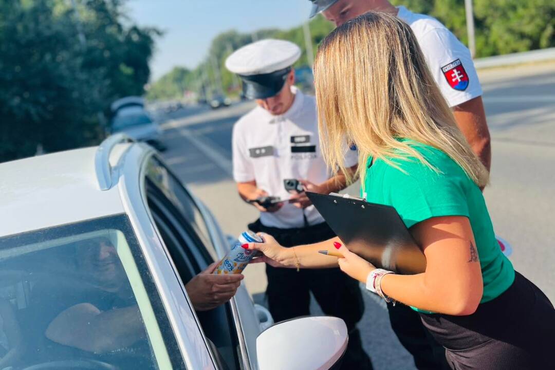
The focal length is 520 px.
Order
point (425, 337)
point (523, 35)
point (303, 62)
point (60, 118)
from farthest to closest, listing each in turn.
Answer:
point (303, 62) > point (523, 35) > point (60, 118) > point (425, 337)

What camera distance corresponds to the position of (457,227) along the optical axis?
50.6 inches

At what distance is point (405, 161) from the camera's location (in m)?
1.36

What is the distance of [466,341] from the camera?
58.5 inches

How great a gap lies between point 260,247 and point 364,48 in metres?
0.83

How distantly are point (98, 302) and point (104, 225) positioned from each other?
0.26m

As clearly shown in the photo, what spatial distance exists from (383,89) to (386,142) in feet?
0.48

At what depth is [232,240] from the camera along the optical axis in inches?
153

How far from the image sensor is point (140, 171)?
2344mm

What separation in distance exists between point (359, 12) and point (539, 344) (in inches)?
61.6

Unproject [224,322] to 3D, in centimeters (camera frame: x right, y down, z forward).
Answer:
(-21, 55, 205)

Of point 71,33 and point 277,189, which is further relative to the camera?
point 71,33

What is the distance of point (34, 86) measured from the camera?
13391mm

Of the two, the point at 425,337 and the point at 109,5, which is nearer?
the point at 425,337

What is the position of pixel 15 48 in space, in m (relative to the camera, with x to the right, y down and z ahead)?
(-6.74, -3.51, 13.34)

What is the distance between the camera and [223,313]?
6.93ft

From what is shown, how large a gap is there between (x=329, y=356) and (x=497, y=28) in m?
30.5

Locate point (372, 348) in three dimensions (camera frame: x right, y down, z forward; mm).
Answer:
(604, 1037, 3279)

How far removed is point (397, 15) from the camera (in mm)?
2393

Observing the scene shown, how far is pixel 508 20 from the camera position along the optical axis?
90.3 feet

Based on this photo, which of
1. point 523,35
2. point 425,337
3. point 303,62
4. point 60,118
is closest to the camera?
point 425,337

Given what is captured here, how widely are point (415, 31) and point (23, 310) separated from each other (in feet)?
6.21

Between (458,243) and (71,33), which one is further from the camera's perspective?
(71,33)
